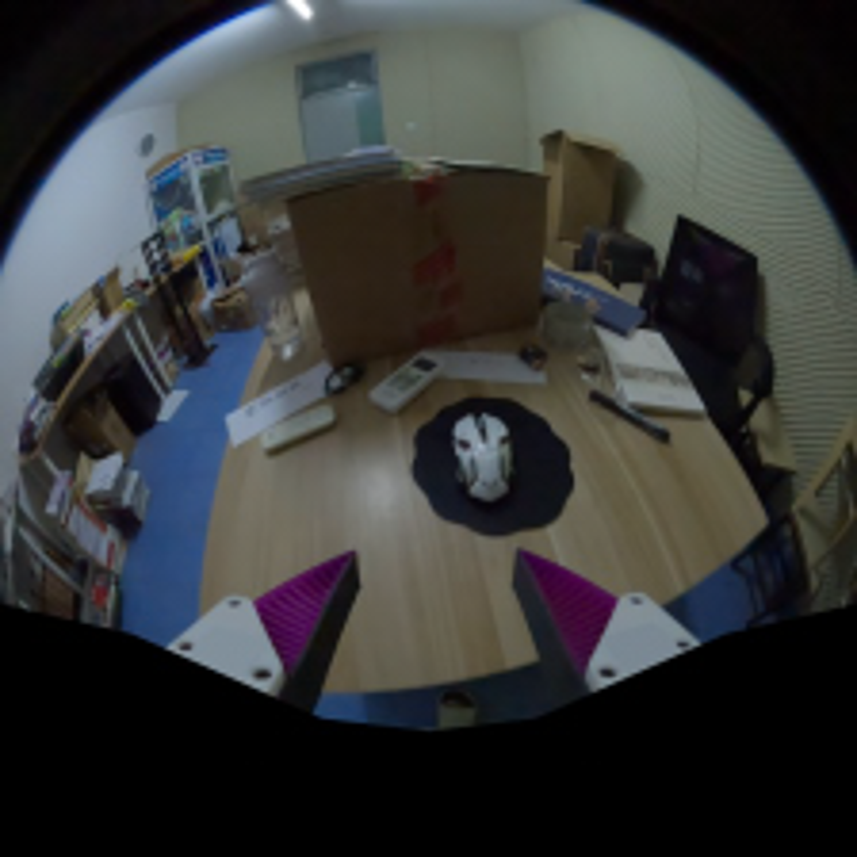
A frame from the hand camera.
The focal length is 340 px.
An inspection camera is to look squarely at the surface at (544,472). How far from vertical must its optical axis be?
Approx. 1 deg.

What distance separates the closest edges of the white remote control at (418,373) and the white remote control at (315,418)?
Approx. 6.2 cm.

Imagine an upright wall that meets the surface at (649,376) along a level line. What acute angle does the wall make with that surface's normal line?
Approx. 1 deg.

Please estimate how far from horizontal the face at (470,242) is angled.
Approx. 89 deg.

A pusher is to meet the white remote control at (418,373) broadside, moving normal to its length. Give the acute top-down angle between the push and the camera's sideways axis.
Approx. 43 deg.

